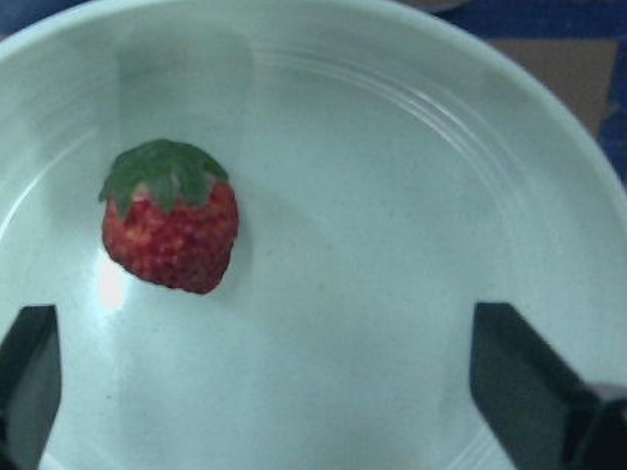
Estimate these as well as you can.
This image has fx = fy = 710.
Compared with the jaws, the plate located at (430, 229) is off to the right.
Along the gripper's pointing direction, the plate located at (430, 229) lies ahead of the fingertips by 2cm.
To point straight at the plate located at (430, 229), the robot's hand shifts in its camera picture up.
